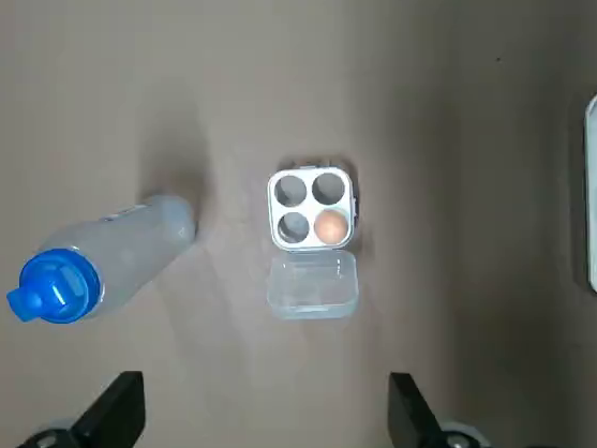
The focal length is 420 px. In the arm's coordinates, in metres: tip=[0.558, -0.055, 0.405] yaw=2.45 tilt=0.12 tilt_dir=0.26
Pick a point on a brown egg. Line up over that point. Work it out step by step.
Brown egg: at (330, 226)
Going straight down, the gripper lands at: (310, 216)
Offset right in the image ≈ 0.025 m
Offset up in the image ≈ -0.009 m
Image right, in the arm's axes = (cos(yaw), sin(yaw)) = (cos(2.45), sin(2.45)) = (-0.770, 0.638)
Image up, in the arm's axes = (-sin(yaw), cos(yaw)) = (-0.638, -0.770)
Move = offset right × image right + offset up × image up = 0.025 × (-0.770, 0.638) + (-0.009) × (-0.638, -0.770) = (-0.014, 0.023) m
Goal = tip + move = (0.558, -0.055) + (-0.014, 0.023) = (0.544, -0.032) m
Distance to move = √((-0.014)² + 0.023²) = 0.027 m
Lined up to begin with (within 0.02 m)? 0.027 ≥ 0.02, so no
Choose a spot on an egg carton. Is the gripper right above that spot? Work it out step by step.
Egg carton: at (302, 192)
Going straight down, the gripper lands at: (310, 216)
Offset right in the image ≈ -0.010 m
Offset up in the image ≈ 0.029 m
Image right, in the arm's axes = (cos(yaw), sin(yaw)) = (cos(2.45), sin(2.45)) = (-0.770, 0.638)
Image up, in the arm's axes = (-sin(yaw), cos(yaw)) = (-0.638, -0.770)
Move = offset right × image right + offset up × image up = -0.010 × (-0.770, 0.638) + 0.029 × (-0.638, -0.770) = (-0.011, -0.029) m
Goal = tip + move = (0.558, -0.055) + (-0.011, -0.029) = (0.547, -0.084) m
Distance to move = √((-0.011)² + (-0.029)²) = 0.031 m
Lined up (within 0.02 m)? 0.031 ≥ 0.02, so no
